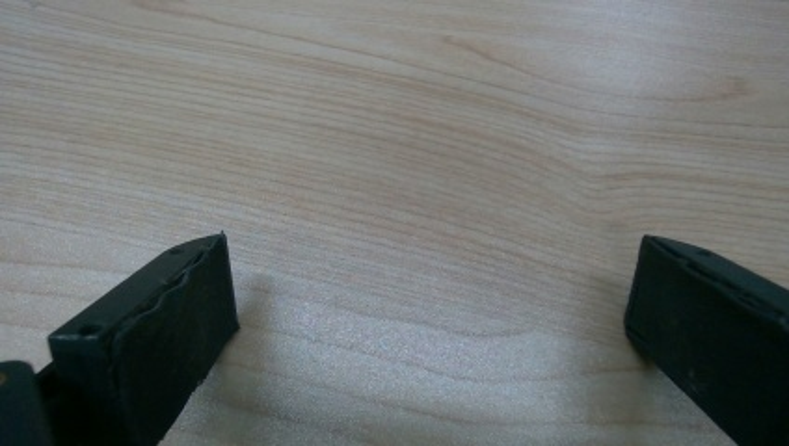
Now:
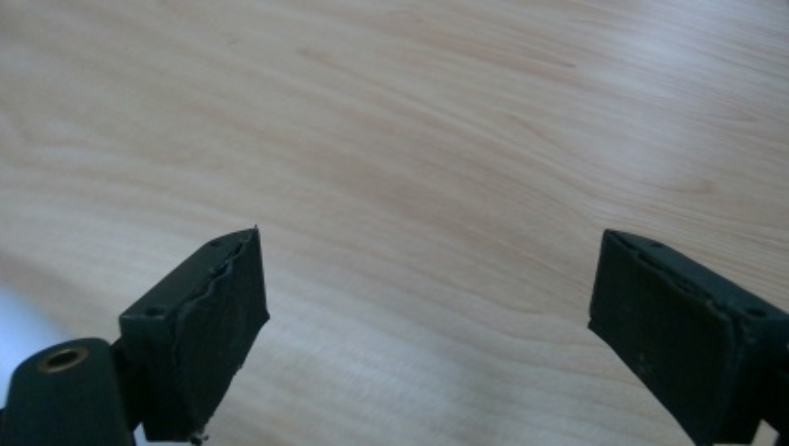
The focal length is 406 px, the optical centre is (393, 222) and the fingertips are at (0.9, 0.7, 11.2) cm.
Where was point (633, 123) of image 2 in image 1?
[616, 16]
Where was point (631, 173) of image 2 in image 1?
[626, 87]
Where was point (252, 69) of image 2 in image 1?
[64, 39]
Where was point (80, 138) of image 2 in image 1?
out of view
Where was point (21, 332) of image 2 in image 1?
out of view
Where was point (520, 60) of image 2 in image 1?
out of view
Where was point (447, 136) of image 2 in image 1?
[353, 83]
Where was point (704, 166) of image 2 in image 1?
[726, 57]
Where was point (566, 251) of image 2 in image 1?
[547, 224]
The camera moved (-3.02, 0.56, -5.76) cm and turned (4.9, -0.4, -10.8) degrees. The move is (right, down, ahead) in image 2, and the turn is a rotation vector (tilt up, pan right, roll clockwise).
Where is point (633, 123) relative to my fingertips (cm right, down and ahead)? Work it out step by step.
Same point in image 1: (616, 16)
Lens distortion: small
Without the rotation = (616, 16) rotated by (-4.9, 0.4, 10.8) degrees = (643, 101)
Disparity in y = 101 - 123 = -22 px
Pixels from centre = 101 - 222 = -121 px
Depth = (focal length * move down - pixels from centre * move ahead) / disparity = (406 * 0.56 - (-121) * (-5.76)) / (-22) = (227.36 - 696.96) / (-22) = -469.6 / (-22) = 21.3 cm
Right of the camera ≈ 12.7 cm
Down from the camera ≈ -5.3 cm
Offset = (right, down, depth) - fingertips = (12.7, -5.3, 21.3) - (0.9, 0.7, 11.2) = (11.8, -6.0, 10.1) cm
If I closed now, would that point be between the fingertips? no
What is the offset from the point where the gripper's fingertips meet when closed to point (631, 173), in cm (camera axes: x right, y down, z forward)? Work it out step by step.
Same point in image 1: (626, 87)
Lens distortion: small, but the parallax is too slight for a reliable depth
Depth ≈ 19.0 cm
Right of the camera = (x - centre x) * depth / focal length = (631 - 393) * 19.0 / 406 = 11.1 cm
Down from the camera = (y - centre y) * depth / focal length = (173 - 222) * 19.0 / 406 = -2.3 cm
Offset = (right, down, depth) - fingertips = (11.1, -2.3, 19.0) - (0.9, 0.7, 11.2) = (10.2, -3.0, 7.8) cm
If I closed now, would that point be between the fingertips? no
